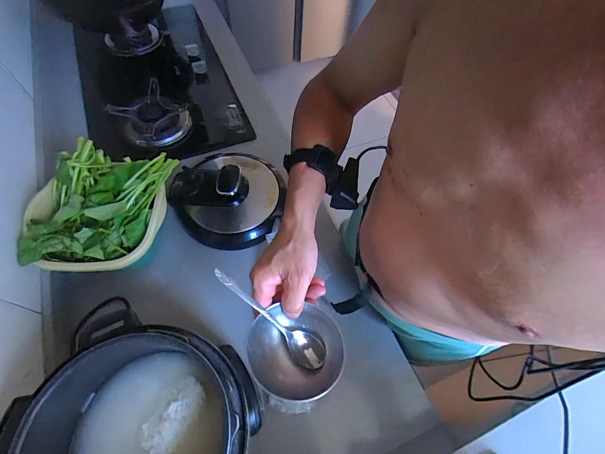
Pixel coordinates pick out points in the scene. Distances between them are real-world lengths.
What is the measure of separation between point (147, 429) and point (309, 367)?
0.259m

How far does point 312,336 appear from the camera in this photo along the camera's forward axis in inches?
15.21

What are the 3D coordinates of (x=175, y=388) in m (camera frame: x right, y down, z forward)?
(-0.189, 0.239, 0.463)

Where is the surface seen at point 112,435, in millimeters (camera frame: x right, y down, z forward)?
(-255, 280, 418)

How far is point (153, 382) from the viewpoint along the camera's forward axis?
45.9 cm

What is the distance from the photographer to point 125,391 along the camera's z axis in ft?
1.451

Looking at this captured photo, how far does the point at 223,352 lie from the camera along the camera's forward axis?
1.440 feet

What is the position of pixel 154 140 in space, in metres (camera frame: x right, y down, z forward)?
(-0.422, -0.246, 0.886)

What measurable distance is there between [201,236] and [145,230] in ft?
0.410

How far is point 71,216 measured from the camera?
59.8 centimetres

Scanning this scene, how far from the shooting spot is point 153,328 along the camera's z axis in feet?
1.396

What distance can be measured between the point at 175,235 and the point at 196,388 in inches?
13.36

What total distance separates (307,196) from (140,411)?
15.13 inches

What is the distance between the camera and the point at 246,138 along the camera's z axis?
0.983 meters

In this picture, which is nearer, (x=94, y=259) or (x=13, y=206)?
(x=94, y=259)

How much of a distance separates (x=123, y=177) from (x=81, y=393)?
395 millimetres

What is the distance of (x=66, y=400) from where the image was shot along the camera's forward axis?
0.407 metres

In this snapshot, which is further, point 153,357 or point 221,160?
point 221,160

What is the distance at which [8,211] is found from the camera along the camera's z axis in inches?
26.36

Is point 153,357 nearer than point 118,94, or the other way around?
point 153,357

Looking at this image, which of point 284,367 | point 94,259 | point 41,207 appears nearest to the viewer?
point 284,367

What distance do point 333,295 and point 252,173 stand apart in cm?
35.5

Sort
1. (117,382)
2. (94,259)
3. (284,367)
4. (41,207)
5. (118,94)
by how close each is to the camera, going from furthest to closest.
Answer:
(118,94) → (41,207) → (94,259) → (117,382) → (284,367)
